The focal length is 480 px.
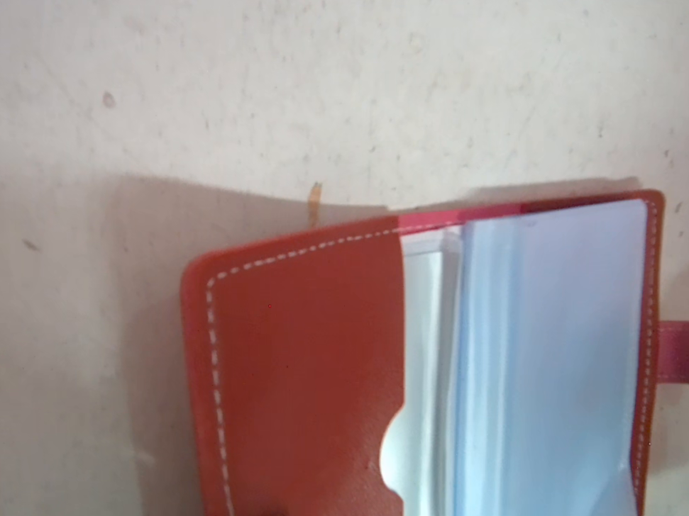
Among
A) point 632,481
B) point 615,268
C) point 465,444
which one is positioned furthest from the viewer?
point 632,481

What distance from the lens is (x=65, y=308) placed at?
71 mm

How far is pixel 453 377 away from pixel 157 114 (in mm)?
86

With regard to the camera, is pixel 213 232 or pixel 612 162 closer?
pixel 213 232

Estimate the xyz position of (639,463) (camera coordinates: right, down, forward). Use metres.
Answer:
(0.091, 0.062, 0.169)

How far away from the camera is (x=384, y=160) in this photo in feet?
0.349

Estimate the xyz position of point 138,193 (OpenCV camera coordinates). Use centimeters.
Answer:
(-3.5, -1.0, 7.6)

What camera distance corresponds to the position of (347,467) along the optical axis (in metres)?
0.100

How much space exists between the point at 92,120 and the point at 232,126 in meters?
0.024

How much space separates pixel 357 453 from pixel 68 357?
0.062 meters

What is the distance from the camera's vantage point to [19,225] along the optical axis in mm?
65

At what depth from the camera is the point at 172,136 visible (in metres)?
0.078

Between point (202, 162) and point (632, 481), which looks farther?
point (632, 481)

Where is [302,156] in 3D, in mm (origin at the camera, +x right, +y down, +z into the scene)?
(-9, -18, 94)

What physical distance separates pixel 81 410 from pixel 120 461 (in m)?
0.012

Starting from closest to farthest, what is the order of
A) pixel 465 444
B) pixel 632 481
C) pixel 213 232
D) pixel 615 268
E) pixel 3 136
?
pixel 3 136, pixel 213 232, pixel 465 444, pixel 615 268, pixel 632 481

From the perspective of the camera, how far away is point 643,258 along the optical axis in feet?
0.509

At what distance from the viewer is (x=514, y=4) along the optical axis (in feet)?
0.410

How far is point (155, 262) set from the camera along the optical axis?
0.079 metres

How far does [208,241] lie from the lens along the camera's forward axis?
0.084 metres

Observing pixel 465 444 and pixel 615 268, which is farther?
pixel 615 268

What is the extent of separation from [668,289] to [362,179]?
138 mm

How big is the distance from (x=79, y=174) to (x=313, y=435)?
0.062m
